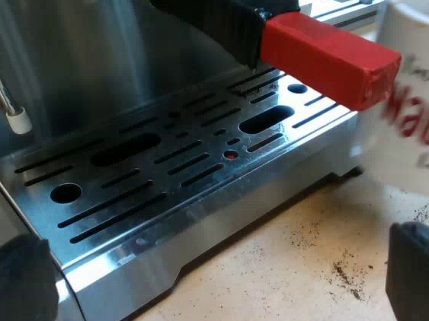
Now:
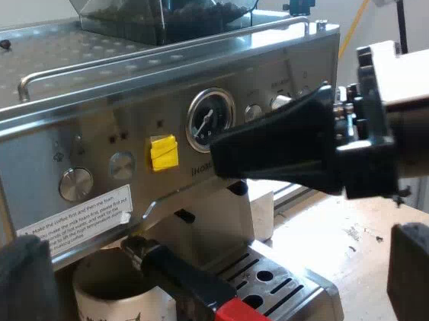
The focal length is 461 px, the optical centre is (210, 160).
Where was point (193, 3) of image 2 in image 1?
out of view
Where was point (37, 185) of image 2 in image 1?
out of view
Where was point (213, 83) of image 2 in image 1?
out of view
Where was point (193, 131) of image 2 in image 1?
out of view
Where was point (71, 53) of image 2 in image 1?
out of view
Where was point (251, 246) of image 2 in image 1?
hidden
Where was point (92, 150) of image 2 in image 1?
out of view
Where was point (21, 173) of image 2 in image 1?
out of view
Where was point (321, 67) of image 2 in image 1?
out of view
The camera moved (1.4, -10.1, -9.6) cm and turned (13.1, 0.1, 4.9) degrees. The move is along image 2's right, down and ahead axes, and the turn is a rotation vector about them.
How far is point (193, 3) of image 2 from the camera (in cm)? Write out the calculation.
In image 1: out of view, so can't triangulate
Depth ≈ 36.7 cm
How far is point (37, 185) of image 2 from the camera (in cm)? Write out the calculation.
In image 1: out of view, so can't triangulate
Depth ≈ 23.7 cm
